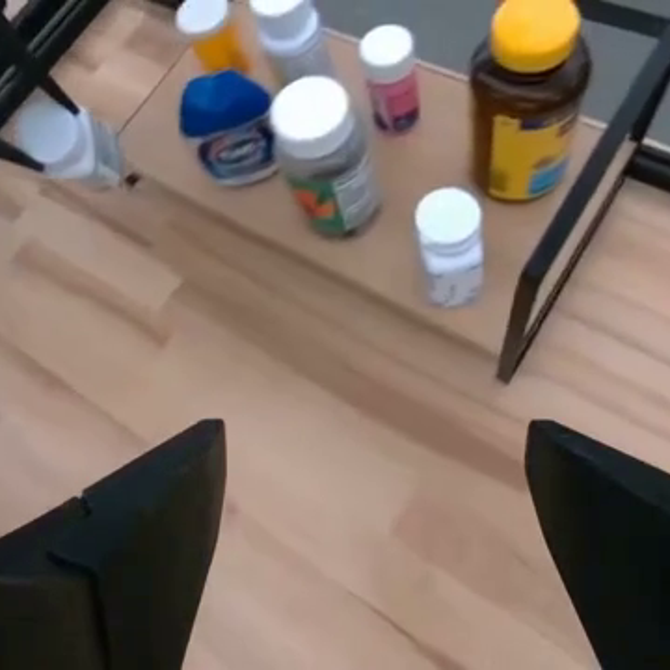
Question: Shifting the gripper to the camera's left: is that moving closer to the small white bottle at (449, 214)?
A) no B) yes
Answer: A)

Question: If grasping right here misses the small white bottle at (449, 214), should the retry be further to the right or left in the camera view?
A) left B) right
Answer: B)

